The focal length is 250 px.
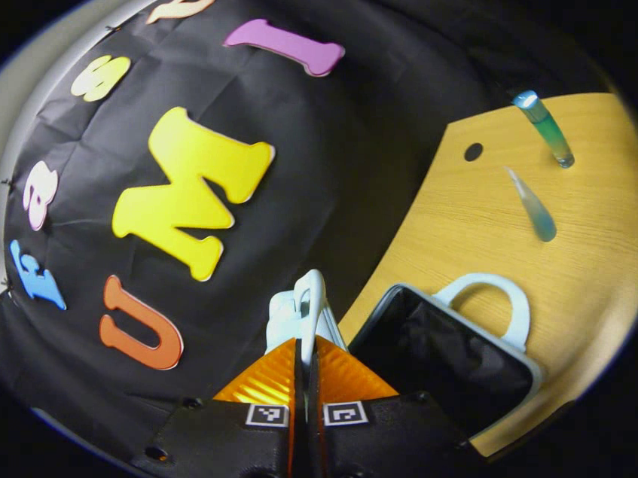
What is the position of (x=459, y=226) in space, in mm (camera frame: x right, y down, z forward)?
(253, -23, 375)

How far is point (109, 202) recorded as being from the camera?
366 millimetres

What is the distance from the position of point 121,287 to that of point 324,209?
51.3cm

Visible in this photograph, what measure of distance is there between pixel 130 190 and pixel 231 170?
0.233 m

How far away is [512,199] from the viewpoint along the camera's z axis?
286 mm

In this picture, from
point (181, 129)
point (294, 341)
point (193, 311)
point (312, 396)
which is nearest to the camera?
point (312, 396)

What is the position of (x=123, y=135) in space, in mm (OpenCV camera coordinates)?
(-429, -260, 344)

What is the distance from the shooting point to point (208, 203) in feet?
1.328

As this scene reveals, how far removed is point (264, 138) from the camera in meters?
0.400

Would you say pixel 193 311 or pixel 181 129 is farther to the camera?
pixel 193 311

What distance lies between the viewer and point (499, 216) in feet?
0.987

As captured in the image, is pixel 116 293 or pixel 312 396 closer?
pixel 312 396

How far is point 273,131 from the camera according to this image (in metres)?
0.400

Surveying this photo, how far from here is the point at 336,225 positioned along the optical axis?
1.491 feet

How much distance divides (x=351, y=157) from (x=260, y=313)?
15.80 inches

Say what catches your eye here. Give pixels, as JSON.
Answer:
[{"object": "teal-green tube", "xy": [544, 128]}, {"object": "blue-white tube", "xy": [532, 208]}, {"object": "table", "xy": [596, 262]}]

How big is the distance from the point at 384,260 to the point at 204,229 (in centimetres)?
37.8

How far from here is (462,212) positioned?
1.260 ft
